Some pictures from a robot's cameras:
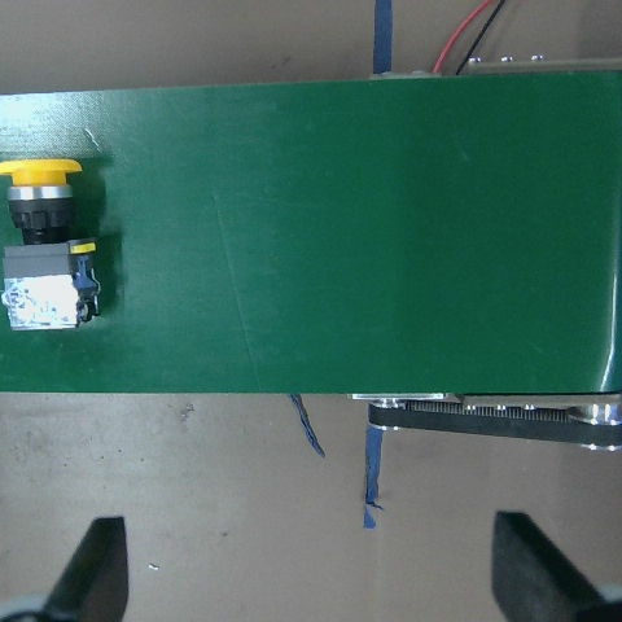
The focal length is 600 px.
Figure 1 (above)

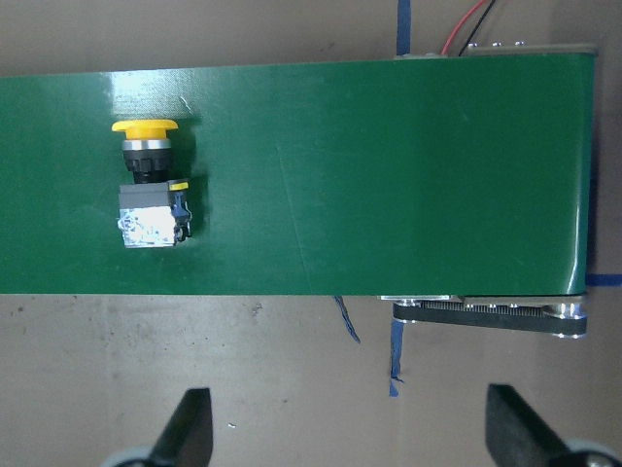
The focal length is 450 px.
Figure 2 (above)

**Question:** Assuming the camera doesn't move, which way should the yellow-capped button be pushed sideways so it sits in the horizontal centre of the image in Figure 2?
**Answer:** right

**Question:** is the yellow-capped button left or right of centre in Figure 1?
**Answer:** left

